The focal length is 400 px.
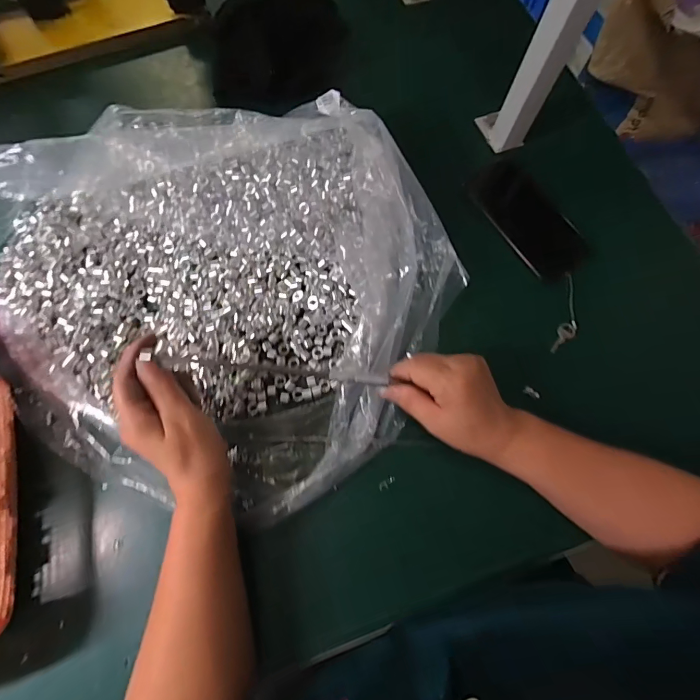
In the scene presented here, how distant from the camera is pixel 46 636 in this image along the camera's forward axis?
1.188 feet

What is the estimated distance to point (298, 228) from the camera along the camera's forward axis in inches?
17.56

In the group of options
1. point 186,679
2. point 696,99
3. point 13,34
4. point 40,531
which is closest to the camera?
point 186,679

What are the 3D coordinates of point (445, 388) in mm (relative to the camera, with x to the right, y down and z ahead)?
(82, 32, 349)

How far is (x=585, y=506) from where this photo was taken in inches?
14.47

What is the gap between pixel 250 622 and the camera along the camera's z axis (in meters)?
0.351

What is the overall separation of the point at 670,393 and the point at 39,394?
0.729 m

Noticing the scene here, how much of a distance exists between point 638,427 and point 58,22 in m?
0.990

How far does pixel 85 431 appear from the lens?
0.395m

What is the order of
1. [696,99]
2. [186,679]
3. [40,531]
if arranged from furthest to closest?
[696,99] > [40,531] > [186,679]

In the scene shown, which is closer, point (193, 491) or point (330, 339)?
point (193, 491)

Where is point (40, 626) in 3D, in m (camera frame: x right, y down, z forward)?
(-0.274, 0.243, 0.364)

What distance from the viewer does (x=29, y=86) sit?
559mm

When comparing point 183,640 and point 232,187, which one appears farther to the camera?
point 232,187

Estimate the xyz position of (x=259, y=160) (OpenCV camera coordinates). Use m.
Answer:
(-0.104, -0.218, 0.453)

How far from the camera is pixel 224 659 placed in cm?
31.0

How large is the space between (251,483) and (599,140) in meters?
0.595

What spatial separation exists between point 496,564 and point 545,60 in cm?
49.0

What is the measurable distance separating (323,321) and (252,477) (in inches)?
6.86

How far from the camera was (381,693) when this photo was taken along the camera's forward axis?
0.831ft

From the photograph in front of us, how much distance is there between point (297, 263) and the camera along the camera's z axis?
449 mm

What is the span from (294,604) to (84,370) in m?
0.308
